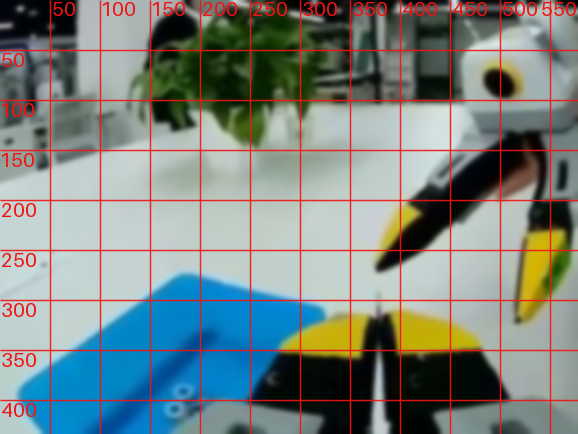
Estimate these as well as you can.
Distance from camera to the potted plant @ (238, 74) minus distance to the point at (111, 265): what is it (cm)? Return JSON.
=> {"answer_cm": 22.3}
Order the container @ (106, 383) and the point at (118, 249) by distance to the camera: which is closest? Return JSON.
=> {"answer": "container @ (106, 383)"}
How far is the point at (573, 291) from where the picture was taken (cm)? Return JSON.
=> {"answer_cm": 25.3}
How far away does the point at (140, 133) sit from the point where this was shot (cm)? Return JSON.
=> {"answer_cm": 286.5}
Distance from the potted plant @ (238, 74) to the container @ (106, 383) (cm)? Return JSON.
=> {"answer_cm": 55.0}
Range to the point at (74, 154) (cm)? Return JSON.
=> {"answer_cm": 247.7}
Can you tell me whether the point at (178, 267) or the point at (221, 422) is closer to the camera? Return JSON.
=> {"answer": "point at (221, 422)"}
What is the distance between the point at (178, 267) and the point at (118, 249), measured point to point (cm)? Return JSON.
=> {"answer_cm": 10.4}
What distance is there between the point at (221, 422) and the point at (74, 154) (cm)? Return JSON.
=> {"answer_cm": 295.0}
